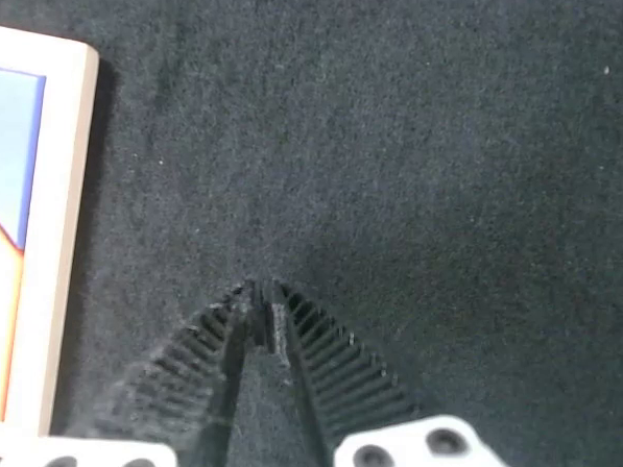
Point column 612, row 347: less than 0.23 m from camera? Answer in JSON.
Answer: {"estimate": true}
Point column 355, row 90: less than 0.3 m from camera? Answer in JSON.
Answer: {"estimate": true}
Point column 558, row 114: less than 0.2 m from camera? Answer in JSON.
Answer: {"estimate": true}
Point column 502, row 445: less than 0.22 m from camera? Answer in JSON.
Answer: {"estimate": true}
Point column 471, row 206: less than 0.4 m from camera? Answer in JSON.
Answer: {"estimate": true}
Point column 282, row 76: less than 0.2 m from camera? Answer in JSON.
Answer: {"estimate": true}
